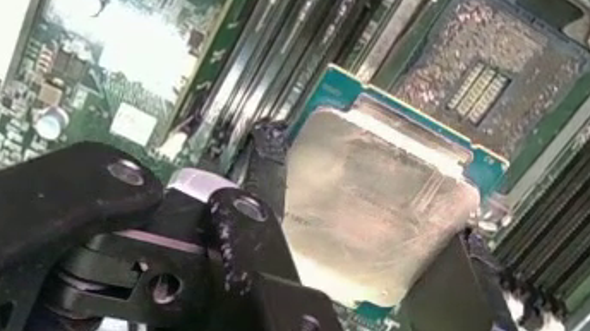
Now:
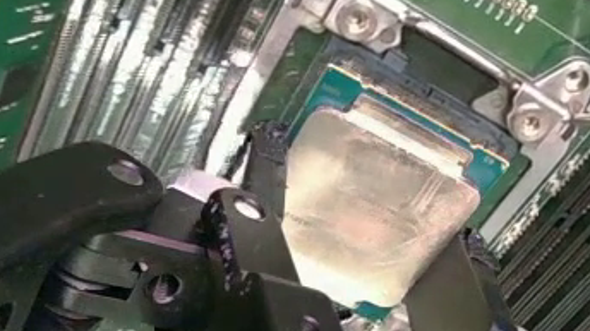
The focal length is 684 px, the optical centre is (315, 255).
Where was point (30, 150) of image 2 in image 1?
[231, 63]
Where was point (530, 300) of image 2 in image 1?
out of view
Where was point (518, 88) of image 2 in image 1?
out of view
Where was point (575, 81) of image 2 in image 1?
out of view
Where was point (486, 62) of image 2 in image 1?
out of view
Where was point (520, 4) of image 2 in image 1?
out of view
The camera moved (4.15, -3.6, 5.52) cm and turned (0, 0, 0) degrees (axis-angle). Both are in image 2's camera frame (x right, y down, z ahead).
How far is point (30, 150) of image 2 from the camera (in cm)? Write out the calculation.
In image 1: (231, 63)
Lens distortion: small
Corrected for the turn = (231, 63) rotated by (0, 0, 0) degrees = (231, 63)
Disparity in x = 231 - 30 = 201 px
Pixels from centre = 231 - 315 = -84 px
Depth = (focal length * move right - pixels from centre * move ahead) / disparity = (684 * 4.15 - (-84) * 5.52) / 201 = (2838.6 - (-463.68)) / 201 = 3302.28 / 201 = 16.4 cm
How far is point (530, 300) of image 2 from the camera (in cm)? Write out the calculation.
In image 1: out of view, so can't triangulate
Depth ≈ 18.8 cm
